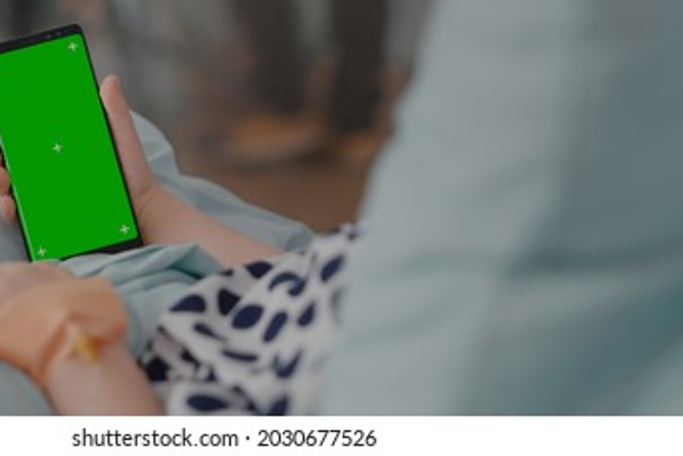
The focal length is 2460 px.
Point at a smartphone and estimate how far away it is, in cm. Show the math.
Position in the image: (56, 146)
Edge pixels: (24, 36), (90, 251)
Span in the image = √((90 − 24)² + (251 − 36)²) = 225 px
Physical span ≈ 15.8 cm
Distance from the camera = focal length × physical span / span in the image = 2460 × 15.8 / 225 = 172.7 cm
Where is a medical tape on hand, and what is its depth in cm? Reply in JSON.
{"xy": [54, 325], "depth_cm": 145.5}
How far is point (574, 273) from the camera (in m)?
1.29
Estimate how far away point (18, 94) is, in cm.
171.7
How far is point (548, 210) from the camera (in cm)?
125.9
